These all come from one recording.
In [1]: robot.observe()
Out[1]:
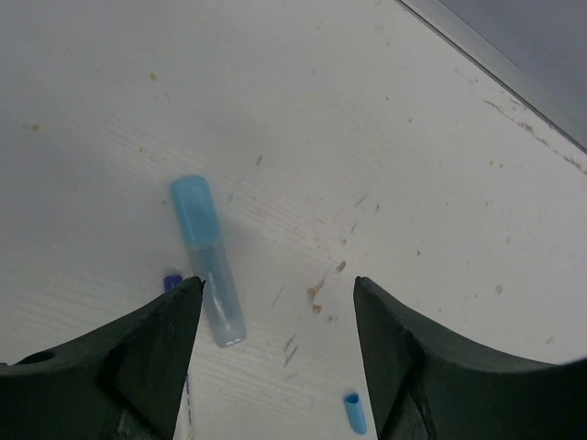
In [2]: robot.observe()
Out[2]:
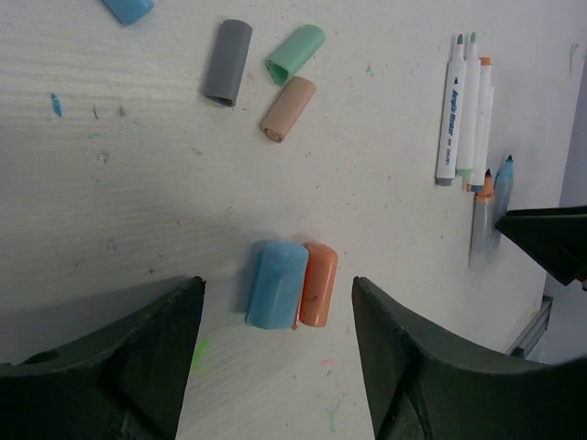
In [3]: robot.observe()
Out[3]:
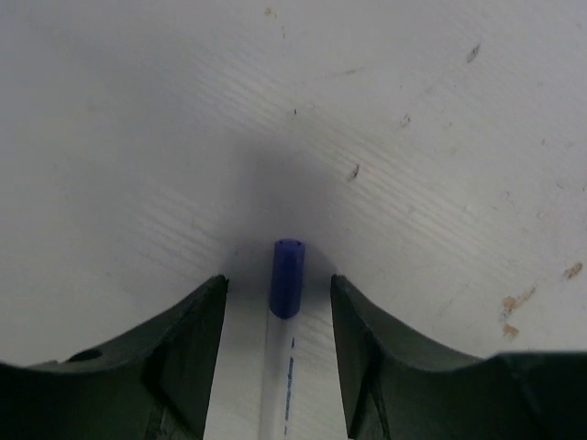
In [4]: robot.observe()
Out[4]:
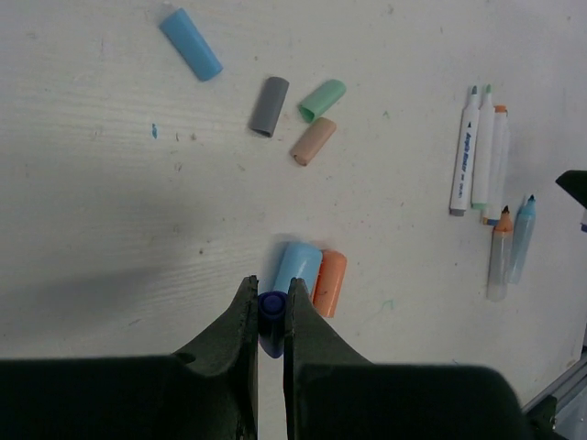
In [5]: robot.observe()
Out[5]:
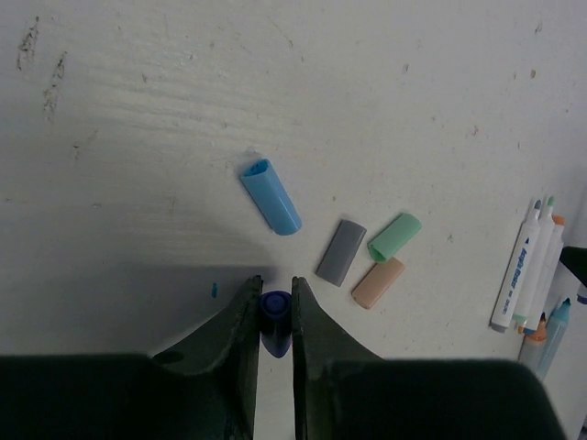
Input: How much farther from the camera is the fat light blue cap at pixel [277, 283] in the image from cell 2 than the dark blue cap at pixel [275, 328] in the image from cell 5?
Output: 38 mm
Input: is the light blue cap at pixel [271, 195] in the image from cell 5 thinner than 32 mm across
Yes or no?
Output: Yes
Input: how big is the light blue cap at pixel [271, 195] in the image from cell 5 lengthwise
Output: 32 mm
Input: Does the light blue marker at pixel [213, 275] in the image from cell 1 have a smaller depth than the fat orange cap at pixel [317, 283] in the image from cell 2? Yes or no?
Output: No
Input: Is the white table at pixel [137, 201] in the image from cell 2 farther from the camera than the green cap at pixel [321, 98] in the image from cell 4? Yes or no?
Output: No
